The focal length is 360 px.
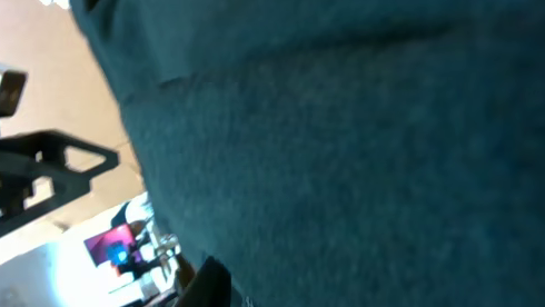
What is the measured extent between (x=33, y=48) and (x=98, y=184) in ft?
1.193

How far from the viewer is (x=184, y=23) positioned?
11.7 centimetres

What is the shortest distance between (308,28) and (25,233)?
1.026 meters

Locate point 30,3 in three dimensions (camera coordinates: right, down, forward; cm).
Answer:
(-55.0, -34.0, 75.2)

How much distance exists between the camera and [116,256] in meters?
3.297

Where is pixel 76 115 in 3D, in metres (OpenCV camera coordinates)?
(-0.485, -0.094, 0.842)

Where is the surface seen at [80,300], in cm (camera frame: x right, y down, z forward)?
(-177.2, 136.1, 320.7)

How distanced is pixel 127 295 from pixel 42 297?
96.7cm

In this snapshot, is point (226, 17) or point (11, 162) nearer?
point (226, 17)

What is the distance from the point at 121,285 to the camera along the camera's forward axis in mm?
3133

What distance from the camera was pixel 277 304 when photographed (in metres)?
0.068

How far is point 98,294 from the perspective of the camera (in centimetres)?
322.3

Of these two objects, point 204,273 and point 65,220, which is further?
point 65,220

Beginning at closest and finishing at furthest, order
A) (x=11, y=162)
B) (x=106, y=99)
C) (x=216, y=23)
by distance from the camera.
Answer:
1. (x=216, y=23)
2. (x=11, y=162)
3. (x=106, y=99)

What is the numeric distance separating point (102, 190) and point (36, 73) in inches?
13.03

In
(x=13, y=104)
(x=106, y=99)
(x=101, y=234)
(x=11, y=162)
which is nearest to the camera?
(x=11, y=162)

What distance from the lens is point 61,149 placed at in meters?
0.349

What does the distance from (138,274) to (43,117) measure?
270.3cm

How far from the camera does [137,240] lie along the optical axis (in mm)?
3315

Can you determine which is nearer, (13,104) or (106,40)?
(106,40)

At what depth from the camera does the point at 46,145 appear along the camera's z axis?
0.343m

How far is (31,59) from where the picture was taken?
77.2 cm

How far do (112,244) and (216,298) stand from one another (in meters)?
3.721
